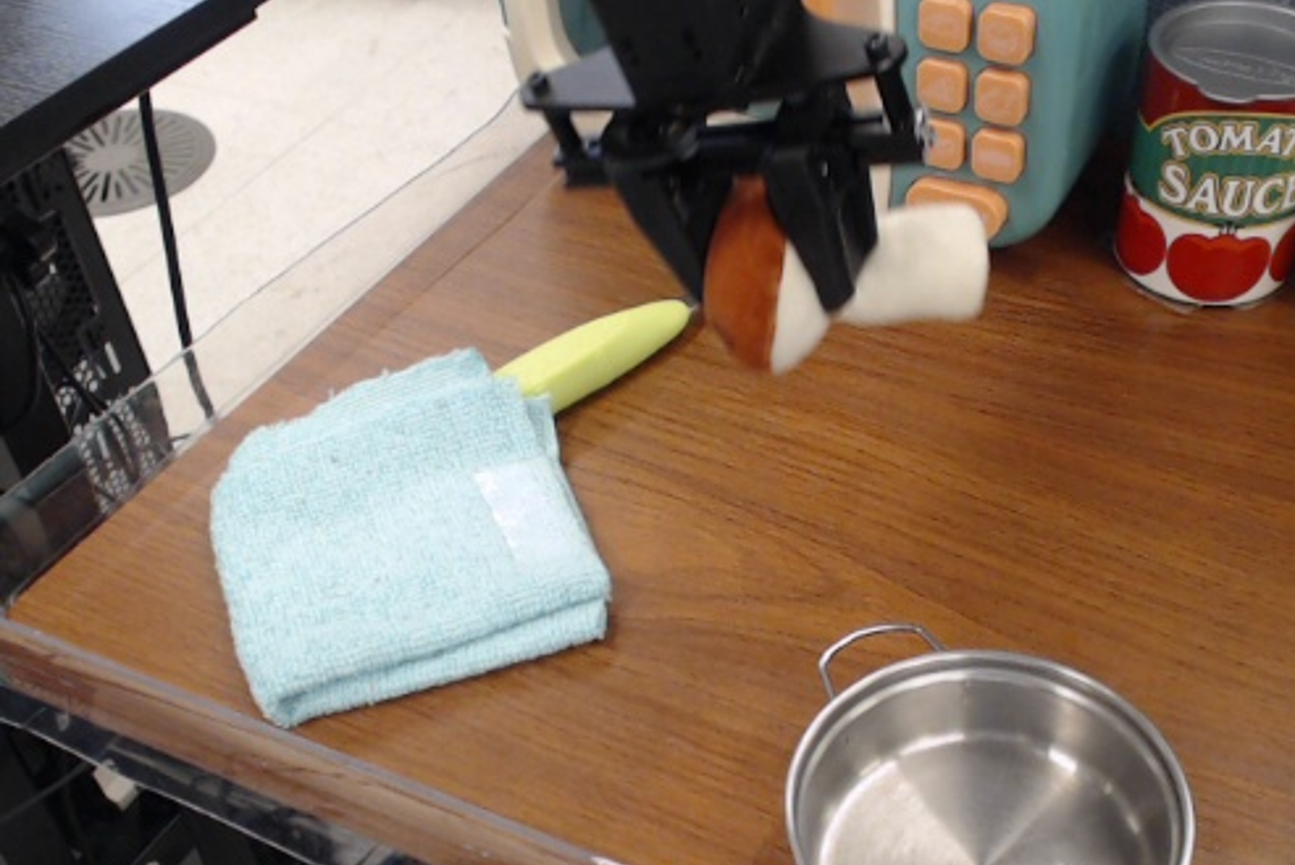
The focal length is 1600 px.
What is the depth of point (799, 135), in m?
0.372
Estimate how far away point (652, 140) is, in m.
0.393
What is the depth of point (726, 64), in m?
0.359
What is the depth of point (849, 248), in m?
0.394
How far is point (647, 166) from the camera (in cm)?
39.0
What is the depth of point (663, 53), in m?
0.361
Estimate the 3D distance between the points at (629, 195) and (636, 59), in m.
0.040
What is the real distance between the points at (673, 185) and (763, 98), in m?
0.040
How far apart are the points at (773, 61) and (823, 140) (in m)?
0.021
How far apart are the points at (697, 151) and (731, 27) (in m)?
0.038
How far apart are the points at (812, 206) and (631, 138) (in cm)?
5.1
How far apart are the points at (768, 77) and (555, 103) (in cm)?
5.9
